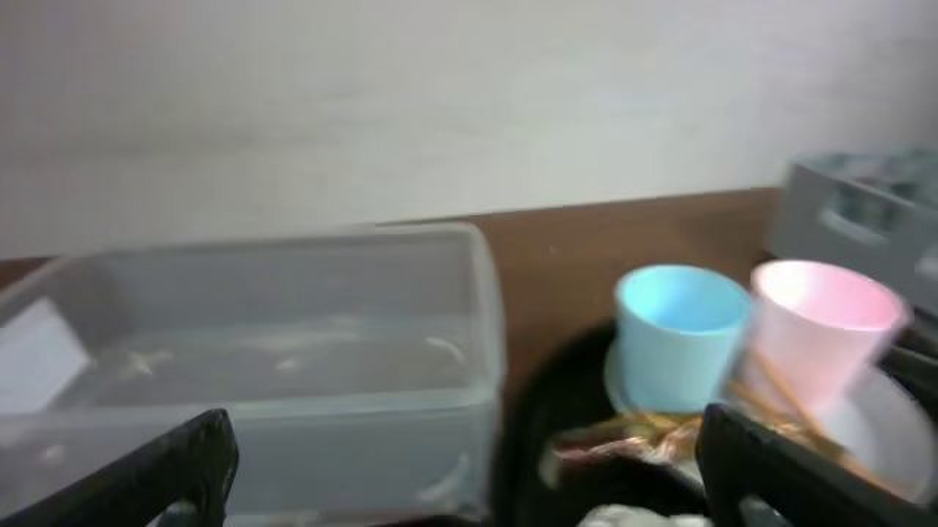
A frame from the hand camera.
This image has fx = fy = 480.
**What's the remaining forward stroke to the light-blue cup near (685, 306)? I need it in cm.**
20.7 centimetres

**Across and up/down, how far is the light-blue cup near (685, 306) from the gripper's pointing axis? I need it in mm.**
right by 147 millimetres, then down by 96 millimetres

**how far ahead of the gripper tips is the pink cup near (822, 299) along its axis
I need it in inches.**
8.3 inches

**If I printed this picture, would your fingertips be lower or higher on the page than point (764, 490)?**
higher

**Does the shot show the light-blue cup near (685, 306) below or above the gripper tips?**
above

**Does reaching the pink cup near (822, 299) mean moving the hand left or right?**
right

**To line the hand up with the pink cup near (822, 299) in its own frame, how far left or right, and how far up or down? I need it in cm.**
right by 24.4 centimetres, then down by 9.3 centimetres

